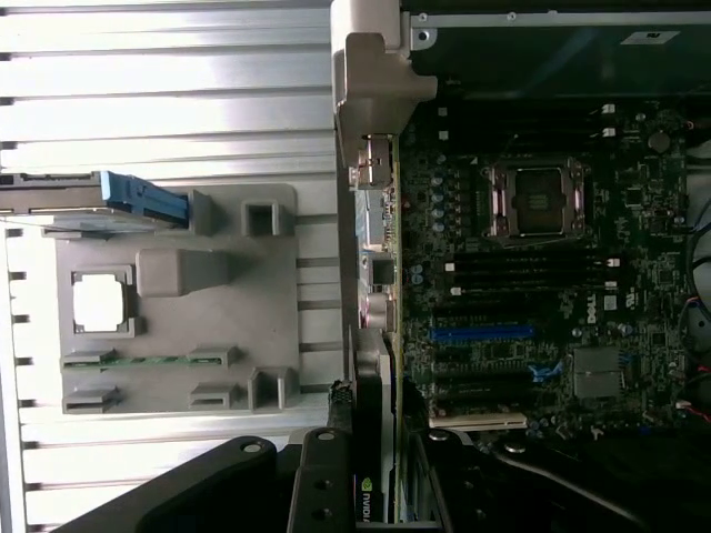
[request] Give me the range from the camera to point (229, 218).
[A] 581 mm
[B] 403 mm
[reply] B
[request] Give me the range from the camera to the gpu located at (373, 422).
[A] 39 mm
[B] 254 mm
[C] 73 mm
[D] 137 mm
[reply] D
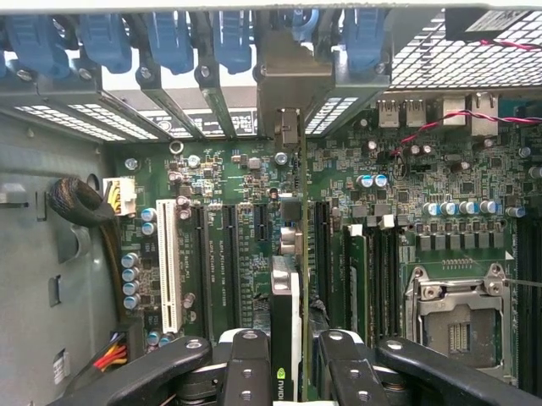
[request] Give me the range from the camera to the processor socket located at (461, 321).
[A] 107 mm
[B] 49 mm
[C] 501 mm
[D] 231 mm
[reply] D
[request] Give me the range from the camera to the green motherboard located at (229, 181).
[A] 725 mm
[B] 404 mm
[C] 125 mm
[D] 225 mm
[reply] D
